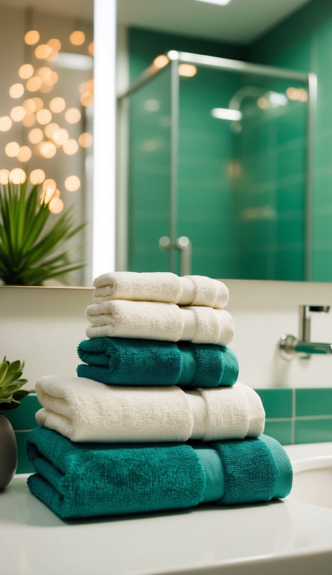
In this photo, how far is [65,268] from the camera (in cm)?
107

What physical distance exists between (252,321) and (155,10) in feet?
2.31

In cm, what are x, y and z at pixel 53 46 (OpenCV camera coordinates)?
(-22, -47, 107)

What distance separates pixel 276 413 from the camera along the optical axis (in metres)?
1.19

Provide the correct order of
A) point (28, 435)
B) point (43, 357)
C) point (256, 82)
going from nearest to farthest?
point (28, 435), point (43, 357), point (256, 82)

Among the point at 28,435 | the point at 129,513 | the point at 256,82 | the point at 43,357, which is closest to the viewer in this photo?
the point at 129,513

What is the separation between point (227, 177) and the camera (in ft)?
3.96

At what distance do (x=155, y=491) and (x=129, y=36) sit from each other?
897 mm

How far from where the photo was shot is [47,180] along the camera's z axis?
1055 millimetres

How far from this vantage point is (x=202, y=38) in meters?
1.20

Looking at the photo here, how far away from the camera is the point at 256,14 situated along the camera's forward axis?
4.02 feet

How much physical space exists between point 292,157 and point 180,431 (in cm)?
80

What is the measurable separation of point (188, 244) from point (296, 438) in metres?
0.49

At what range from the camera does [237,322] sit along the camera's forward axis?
1.22 meters

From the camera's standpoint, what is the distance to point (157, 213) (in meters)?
1.14

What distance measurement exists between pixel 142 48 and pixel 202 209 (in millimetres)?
359

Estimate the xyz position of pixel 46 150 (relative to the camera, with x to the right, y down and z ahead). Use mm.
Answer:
(-231, -265, 1057)

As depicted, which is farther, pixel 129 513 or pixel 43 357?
pixel 43 357

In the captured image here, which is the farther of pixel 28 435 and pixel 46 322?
pixel 46 322

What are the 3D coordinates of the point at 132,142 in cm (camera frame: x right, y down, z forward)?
(-7, -30, 112)

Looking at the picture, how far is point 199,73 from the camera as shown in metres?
1.18

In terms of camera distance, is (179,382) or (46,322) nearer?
(179,382)

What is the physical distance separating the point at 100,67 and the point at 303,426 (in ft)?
2.89
